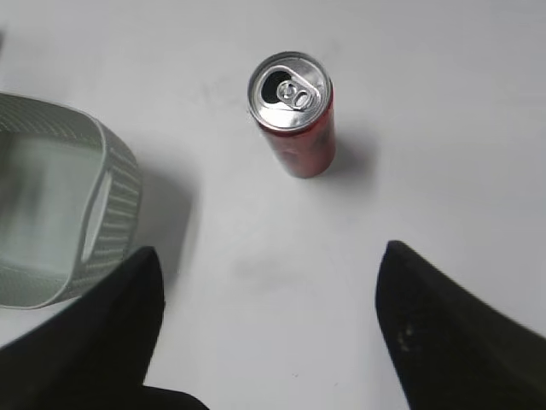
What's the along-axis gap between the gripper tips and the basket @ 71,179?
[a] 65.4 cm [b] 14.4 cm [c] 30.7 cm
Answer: [c]
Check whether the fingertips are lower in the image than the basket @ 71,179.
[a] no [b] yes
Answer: [b]
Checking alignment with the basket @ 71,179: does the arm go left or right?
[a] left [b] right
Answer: [a]
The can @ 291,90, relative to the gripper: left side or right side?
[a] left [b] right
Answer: [b]
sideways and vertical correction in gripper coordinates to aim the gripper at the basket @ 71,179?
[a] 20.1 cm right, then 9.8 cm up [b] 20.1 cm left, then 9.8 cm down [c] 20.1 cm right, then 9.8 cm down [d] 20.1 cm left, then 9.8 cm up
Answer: [b]
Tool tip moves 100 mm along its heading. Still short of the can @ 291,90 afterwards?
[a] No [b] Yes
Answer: [b]
